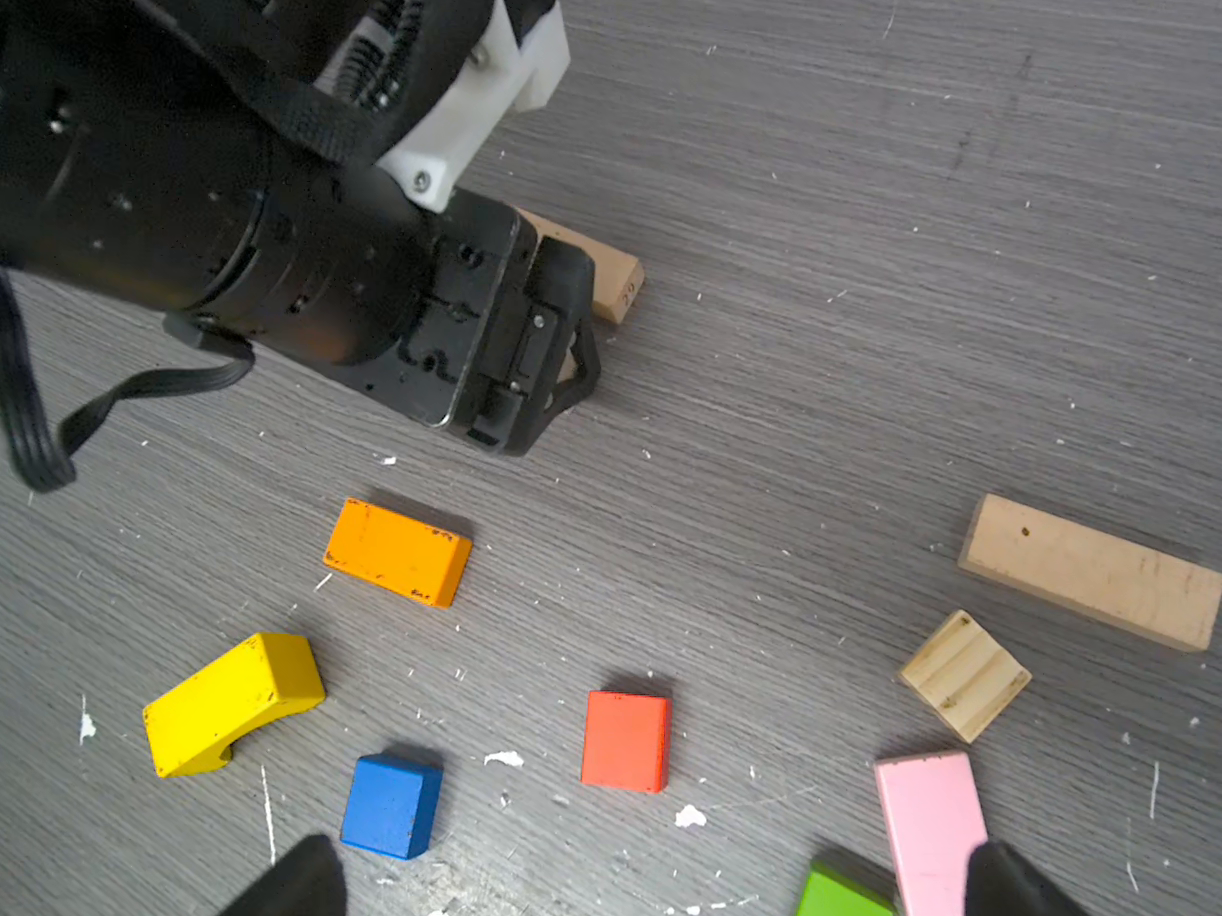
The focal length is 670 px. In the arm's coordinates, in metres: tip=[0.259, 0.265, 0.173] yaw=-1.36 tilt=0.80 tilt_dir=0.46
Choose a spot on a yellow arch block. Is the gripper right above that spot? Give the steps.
Yellow arch block: at (232, 702)
Going straight down, the gripper lands at: (760, 770)
Error right in the picture ≈ -0.197 m
Error up in the picture ≈ 0.024 m
Picture right, in the arm's axes = (cos(yaw), sin(yaw)) = (cos(-1.36), sin(-1.36)) = (0.209, -0.978)
Picture up, in the arm's axes = (-sin(yaw), cos(yaw)) = (0.978, 0.209)
Move = error right × picture right + error up × picture up = -0.197 × (0.209, -0.978) + 0.024 × (0.978, 0.209) = (-0.018, 0.198) m
Goal = tip + move = (0.259, 0.265) + (-0.018, 0.198) = (0.241, 0.463) m
Length of the move = √((-0.018)² + 0.198²) = 0.199 m
Lined up (within 0.02 m)? 0.199 ≥ 0.02, so no
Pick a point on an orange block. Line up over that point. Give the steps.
Orange block: at (397, 552)
Going straight down, the gripper lands at: (760, 770)
Error right in the picture ≈ -0.142 m
Error up in the picture ≈ 0.079 m
Picture right, in the arm's axes = (cos(yaw), sin(yaw)) = (cos(-1.36), sin(-1.36)) = (0.209, -0.978)
Picture up, in the arm's axes = (-sin(yaw), cos(yaw)) = (0.978, 0.209)
Move = error right × picture right + error up × picture up = -0.142 × (0.209, -0.978) + 0.079 × (0.978, 0.209) = (0.048, 0.155) m
Goal = tip + move = (0.259, 0.265) + (0.048, 0.155) = (0.307, 0.420) m
Length of the move = √(0.048² + 0.155²) = 0.162 m
Already lined up (within 0.02 m)? 0.162 ≥ 0.02, so no
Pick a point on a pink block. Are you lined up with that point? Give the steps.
Pink block: at (932, 860)
Going straight down, the gripper lands at: (760, 770)
Error right in the picture ≈ 0.054 m
Error up in the picture ≈ -0.023 m
Picture right, in the arm's axes = (cos(yaw), sin(yaw)) = (cos(-1.36), sin(-1.36)) = (0.209, -0.978)
Picture up, in the arm's axes = (-sin(yaw), cos(yaw)) = (0.978, 0.209)
Move = error right × picture right + error up × picture up = 0.054 × (0.209, -0.978) + (-0.023) × (0.978, 0.209) = (-0.011, -0.058) m
Goal = tip + move = (0.259, 0.265) + (-0.011, -0.058) = (0.248, 0.207) m
Length of the move = √((-0.011)² + (-0.058)²) = 0.059 m
Lined up (within 0.02 m)? 0.059 ≥ 0.02, so no
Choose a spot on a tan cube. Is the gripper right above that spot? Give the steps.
Tan cube: at (964, 675)
Going straight down, the gripper lands at: (760, 770)
Error right in the picture ≈ 0.071 m
Error up in the picture ≈ 0.030 m
Picture right, in the arm's axes = (cos(yaw), sin(yaw)) = (cos(-1.36), sin(-1.36)) = (0.209, -0.978)
Picture up, in the arm's axes = (-sin(yaw), cos(yaw)) = (0.978, 0.209)
Move = error right × picture right + error up × picture up = 0.071 × (0.209, -0.978) + 0.030 × (0.978, 0.209) = (0.044, -0.063) m
Goal = tip + move = (0.259, 0.265) + (0.044, -0.063) = (0.303, 0.202) m
Length of the move = √(0.044² + (-0.063)²) = 0.077 m
Lined up (within 0.02 m)? 0.077 ≥ 0.02, so no
